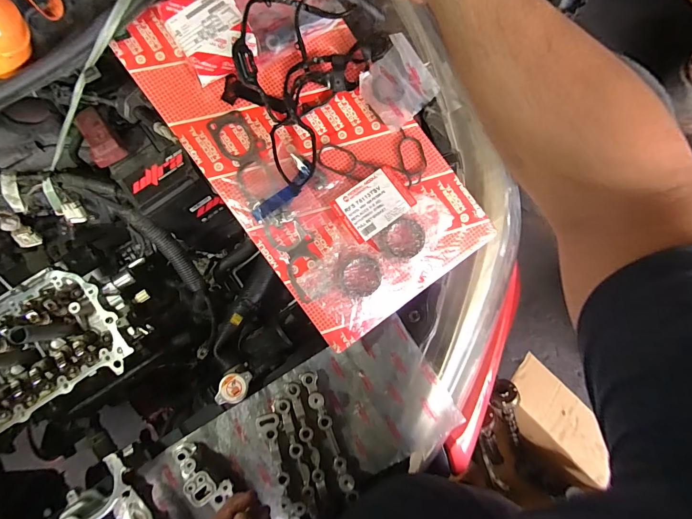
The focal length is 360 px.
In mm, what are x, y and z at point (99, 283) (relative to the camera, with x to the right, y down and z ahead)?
(-459, 46, 645)

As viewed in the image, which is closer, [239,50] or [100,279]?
[239,50]

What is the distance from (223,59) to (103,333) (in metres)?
0.515

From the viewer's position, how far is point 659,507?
19.0 cm

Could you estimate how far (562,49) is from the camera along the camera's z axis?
243 millimetres

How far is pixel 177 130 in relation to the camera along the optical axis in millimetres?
474

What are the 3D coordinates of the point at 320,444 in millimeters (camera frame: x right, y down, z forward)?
(-36, 265, 501)

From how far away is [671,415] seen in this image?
19.2 cm

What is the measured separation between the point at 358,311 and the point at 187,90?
1.244ft

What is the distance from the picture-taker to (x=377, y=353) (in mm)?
517

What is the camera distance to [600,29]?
1.870 metres

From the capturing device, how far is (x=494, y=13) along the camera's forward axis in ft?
0.827

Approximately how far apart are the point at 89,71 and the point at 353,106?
13.51 inches

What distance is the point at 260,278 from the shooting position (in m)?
0.617

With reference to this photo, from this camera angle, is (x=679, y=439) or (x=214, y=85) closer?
(x=679, y=439)

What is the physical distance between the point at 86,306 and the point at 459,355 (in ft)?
2.105

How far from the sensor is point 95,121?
0.473 metres

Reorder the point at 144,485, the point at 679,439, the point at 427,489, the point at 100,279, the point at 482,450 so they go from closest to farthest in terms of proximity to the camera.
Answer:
the point at 679,439
the point at 427,489
the point at 144,485
the point at 100,279
the point at 482,450

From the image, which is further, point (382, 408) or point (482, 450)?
point (482, 450)

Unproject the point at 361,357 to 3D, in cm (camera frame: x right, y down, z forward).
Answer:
(2.2, 14.6, 52.4)

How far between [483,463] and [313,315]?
118.8 cm

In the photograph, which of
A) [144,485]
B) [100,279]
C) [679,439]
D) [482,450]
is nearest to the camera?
[679,439]

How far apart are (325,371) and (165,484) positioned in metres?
0.277
